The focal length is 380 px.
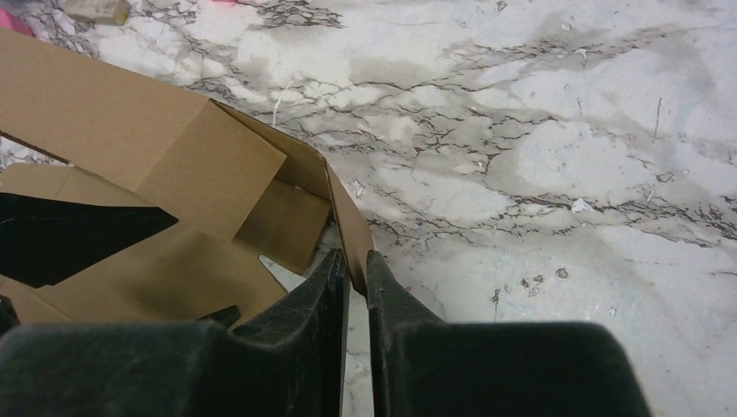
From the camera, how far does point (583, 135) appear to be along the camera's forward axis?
0.674ft

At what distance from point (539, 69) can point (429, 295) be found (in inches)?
5.73

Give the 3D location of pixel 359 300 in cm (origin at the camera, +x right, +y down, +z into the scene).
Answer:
(-0.6, 5.1, 21.4)

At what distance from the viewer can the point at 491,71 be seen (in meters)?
0.23

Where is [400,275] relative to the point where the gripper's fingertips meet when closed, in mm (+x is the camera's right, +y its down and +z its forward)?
(22, 18, 62)

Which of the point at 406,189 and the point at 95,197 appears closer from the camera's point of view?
the point at 406,189

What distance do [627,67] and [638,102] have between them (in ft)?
0.07

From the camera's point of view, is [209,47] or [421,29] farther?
[209,47]

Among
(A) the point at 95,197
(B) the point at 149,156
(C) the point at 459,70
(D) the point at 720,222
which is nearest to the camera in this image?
(B) the point at 149,156

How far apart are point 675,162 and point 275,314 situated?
21.5 cm

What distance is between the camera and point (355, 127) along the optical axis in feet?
0.78

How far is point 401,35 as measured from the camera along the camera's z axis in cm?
24.5

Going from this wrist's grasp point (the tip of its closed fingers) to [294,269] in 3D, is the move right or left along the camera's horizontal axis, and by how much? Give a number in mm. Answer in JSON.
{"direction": "left", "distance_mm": 40}

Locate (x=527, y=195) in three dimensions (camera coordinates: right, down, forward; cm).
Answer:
(8.5, -0.8, 20.6)

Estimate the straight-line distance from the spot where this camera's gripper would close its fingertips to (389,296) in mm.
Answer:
56

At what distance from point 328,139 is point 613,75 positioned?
0.554ft

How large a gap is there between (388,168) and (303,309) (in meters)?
0.15

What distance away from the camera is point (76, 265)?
0.20 metres

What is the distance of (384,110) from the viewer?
23.6 cm

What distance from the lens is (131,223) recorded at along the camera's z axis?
20.1 cm

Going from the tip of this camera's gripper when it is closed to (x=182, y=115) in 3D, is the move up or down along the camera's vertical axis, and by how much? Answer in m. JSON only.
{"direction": "up", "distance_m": 0.057}

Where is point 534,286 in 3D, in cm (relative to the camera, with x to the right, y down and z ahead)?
(8.5, 3.9, 19.5)

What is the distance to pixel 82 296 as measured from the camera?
254 millimetres

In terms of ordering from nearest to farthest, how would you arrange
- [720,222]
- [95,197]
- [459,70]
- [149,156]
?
[149,156], [720,222], [459,70], [95,197]

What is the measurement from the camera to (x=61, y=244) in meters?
0.18

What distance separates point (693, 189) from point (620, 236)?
4.2cm
